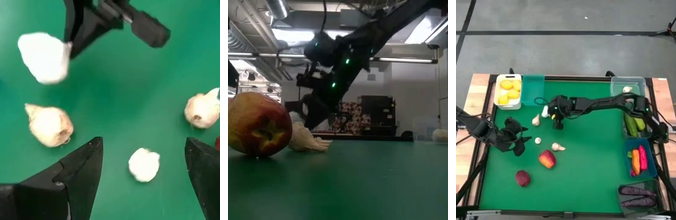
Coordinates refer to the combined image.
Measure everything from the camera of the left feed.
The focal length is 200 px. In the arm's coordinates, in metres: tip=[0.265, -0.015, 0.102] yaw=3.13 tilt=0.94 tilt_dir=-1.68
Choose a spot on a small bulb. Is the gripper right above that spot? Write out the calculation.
Small bulb: at (143, 165)
Spot straight below the gripper: (116, 191)
Gap right in the picture ≈ 0.025 m
Gap up in the picture ≈ 0.021 m
Picture right, in the arm's axes = (cos(yaw), sin(yaw)) = (cos(3.13), sin(3.13)) = (-1.000, 0.012)
Picture up, in the arm's axes = (-sin(yaw), cos(yaw)) = (-0.012, -1.000)
Move = gap right × picture right + gap up × picture up = 0.025 × (-1.000, 0.012) + 0.021 × (-0.012, -1.000) = (-0.025, -0.021) m
Target = tip + move = (0.265, -0.015) + (-0.025, -0.021) = (0.240, -0.036) m
Length of the move = √((-0.025)² + (-0.021)²) = 0.033 m
Lined up (within 0.02 m)? 0.033 ≥ 0.02, so no
